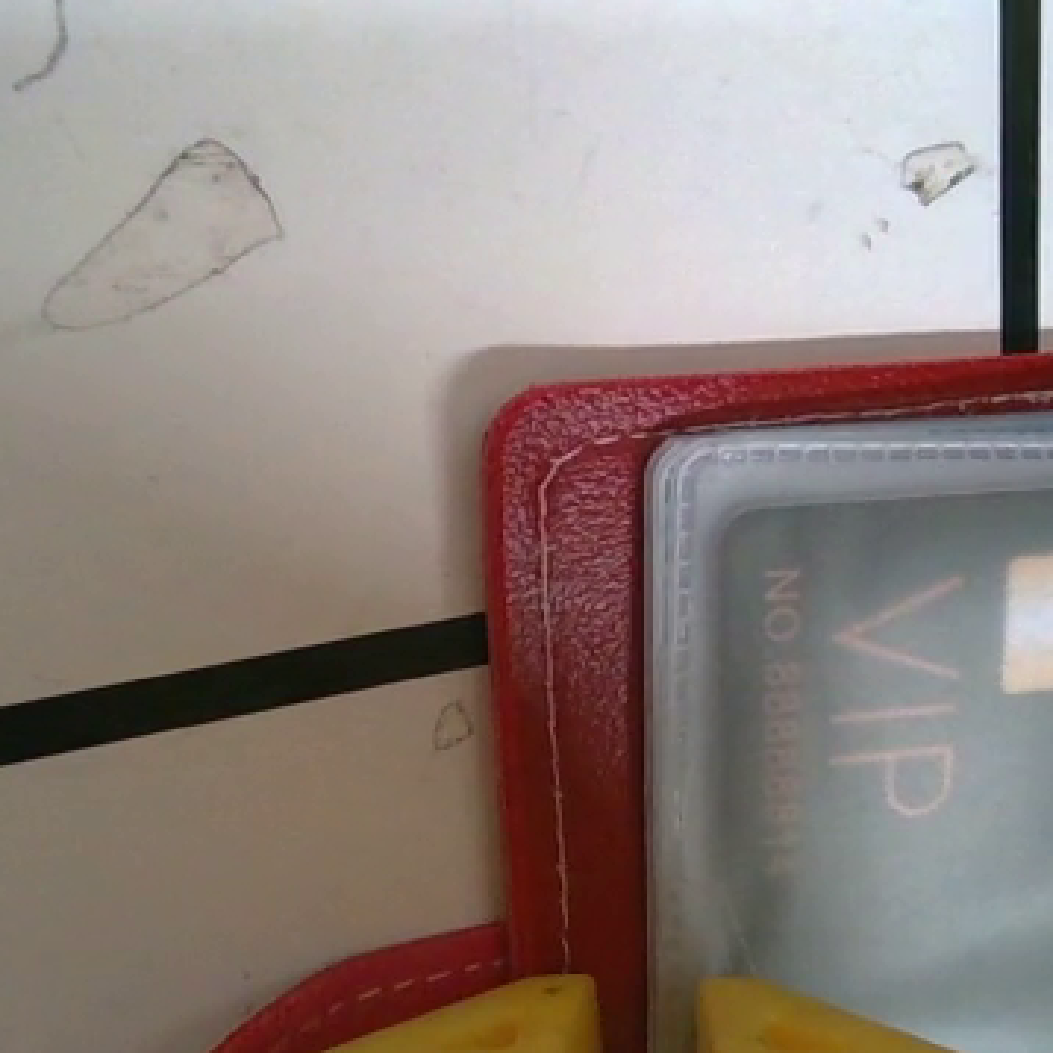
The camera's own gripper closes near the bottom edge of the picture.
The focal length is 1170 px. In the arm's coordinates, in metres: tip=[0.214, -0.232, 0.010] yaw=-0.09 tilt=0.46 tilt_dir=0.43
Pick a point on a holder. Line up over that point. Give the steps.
Holder: at (569, 775)
Where the gripper would land: (641, 1027)
Error right in the picture ≈ -0.006 m
Error up in the picture ≈ 0.023 m
Picture right, in the arm's axes = (cos(yaw), sin(yaw)) = (cos(-0.09), sin(-0.09)) = (0.996, -0.090)
Picture up, in the arm's axes = (-sin(yaw), cos(yaw)) = (0.090, 0.996)
Move = error right × picture right + error up × picture up = -0.006 × (0.996, -0.090) + 0.023 × (0.090, 0.996) = (-0.004, 0.023) m
Goal = tip + move = (0.214, -0.232) + (-0.004, 0.023) = (0.210, -0.209) m
Length of the move = √((-0.004)² + 0.023²) = 0.023 m
Lined up to begin with (within 0.02 m)? 0.023 ≥ 0.02, so no
